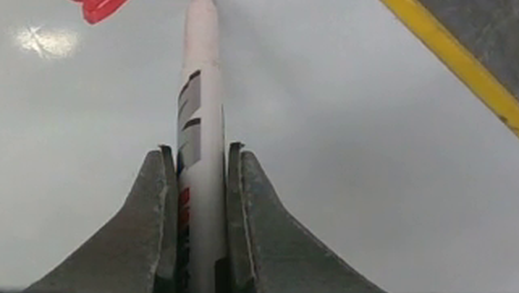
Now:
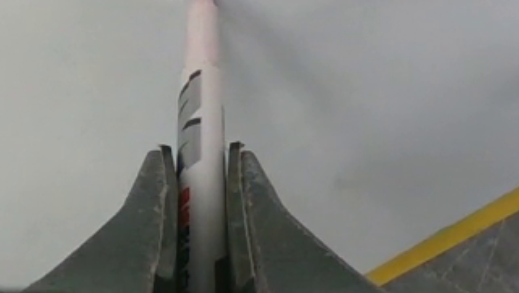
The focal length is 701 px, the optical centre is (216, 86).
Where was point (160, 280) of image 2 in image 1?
on the gripper
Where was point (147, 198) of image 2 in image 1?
on the gripper
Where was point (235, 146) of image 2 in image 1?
on the gripper
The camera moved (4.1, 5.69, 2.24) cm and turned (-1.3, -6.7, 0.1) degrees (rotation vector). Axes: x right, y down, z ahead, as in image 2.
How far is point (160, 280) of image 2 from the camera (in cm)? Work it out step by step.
In image 1: it moves with the camera, so can't triangulate
Depth by eye ≈ 7.9 cm
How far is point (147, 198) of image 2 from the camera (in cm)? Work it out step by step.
In image 1: it moves with the camera, so can't triangulate
Depth by eye ≈ 10.9 cm
